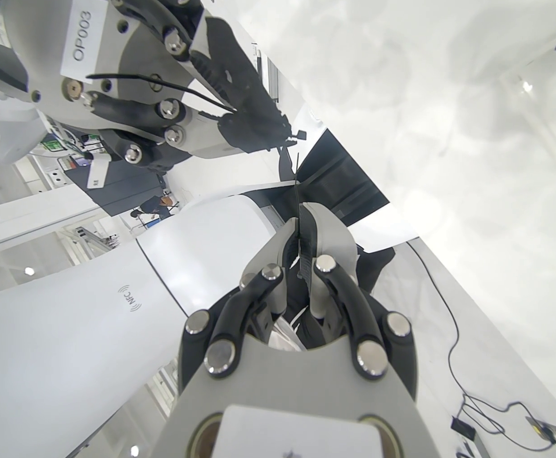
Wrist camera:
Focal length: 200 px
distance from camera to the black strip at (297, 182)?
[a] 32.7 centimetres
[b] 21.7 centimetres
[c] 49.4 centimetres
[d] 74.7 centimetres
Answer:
d
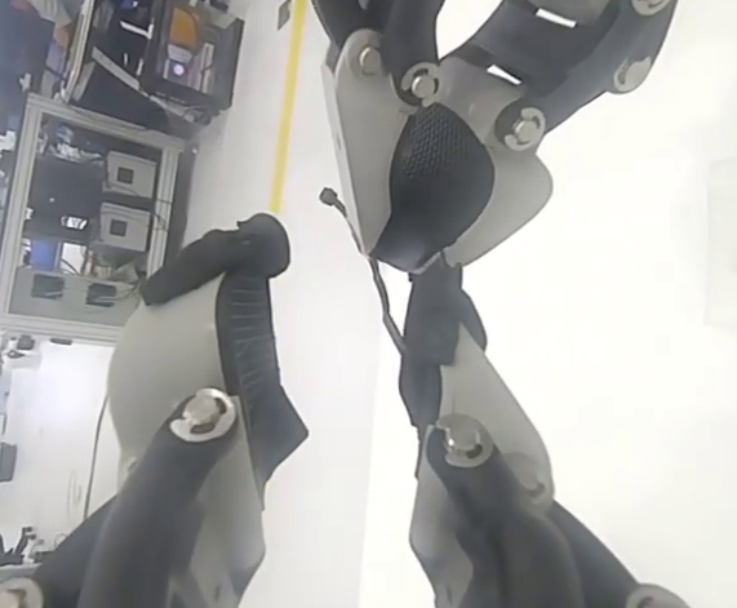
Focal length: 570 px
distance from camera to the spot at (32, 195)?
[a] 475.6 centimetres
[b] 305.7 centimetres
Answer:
b
